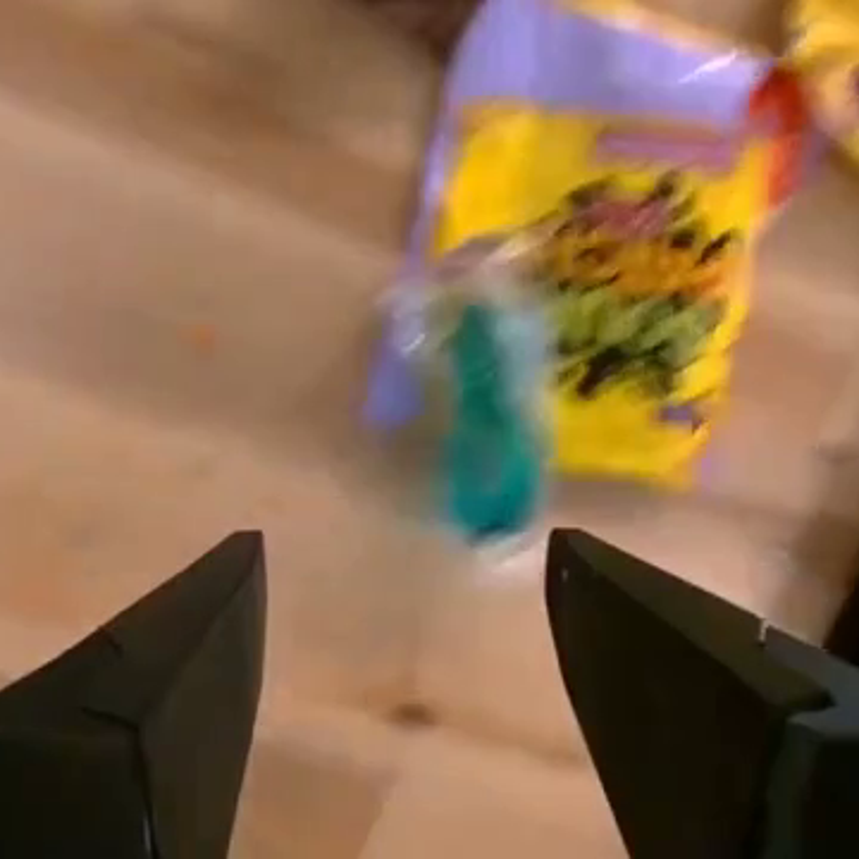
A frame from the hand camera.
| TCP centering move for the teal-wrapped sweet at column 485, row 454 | 0.6 inches right; 0.0 inches up. |
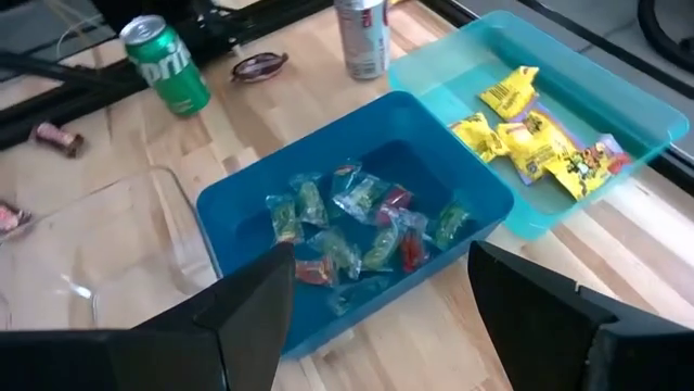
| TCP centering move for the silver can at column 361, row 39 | 0.1 inches left; 3.3 inches up. |
